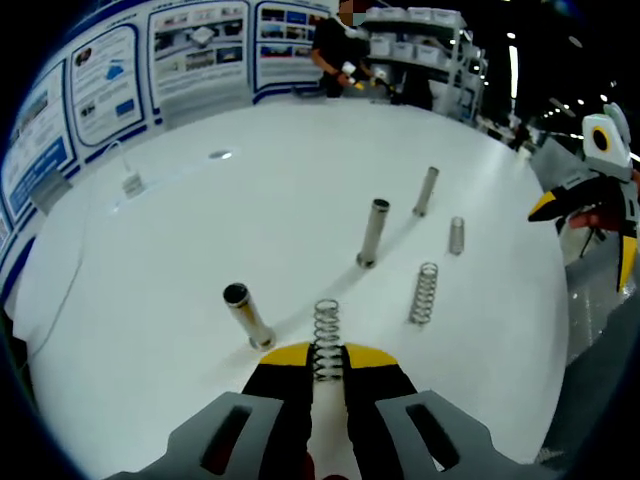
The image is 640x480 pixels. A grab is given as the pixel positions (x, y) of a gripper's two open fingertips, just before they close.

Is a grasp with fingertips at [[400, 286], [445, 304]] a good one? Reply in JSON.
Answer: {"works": true}

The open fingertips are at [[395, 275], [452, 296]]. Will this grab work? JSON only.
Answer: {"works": true}

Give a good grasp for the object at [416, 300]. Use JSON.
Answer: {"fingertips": [[402, 281], [445, 298]]}

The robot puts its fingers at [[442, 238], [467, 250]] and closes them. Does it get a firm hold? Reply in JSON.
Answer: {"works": true}

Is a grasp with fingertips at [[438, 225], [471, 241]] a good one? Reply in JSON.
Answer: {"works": true}

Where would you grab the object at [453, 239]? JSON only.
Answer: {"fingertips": [[440, 226], [469, 239]]}

